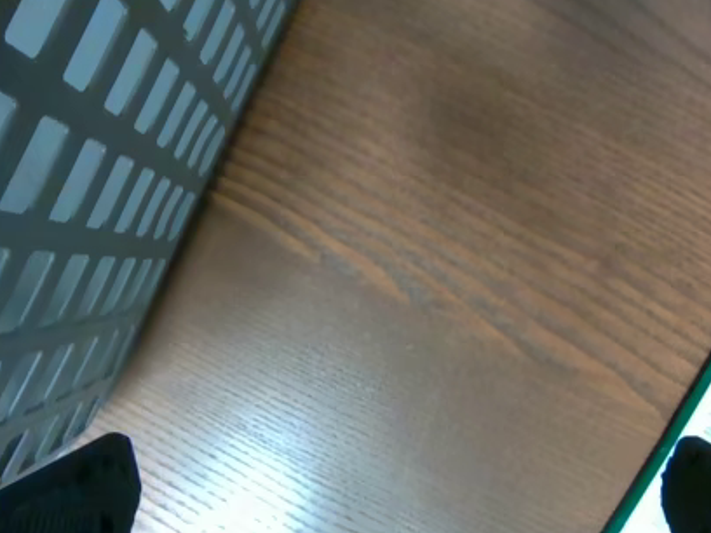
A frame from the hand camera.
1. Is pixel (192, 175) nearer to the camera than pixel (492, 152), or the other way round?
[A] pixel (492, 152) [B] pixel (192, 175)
B
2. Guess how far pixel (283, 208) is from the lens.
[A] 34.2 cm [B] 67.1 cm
A
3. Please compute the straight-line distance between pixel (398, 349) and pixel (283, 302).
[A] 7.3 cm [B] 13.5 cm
A
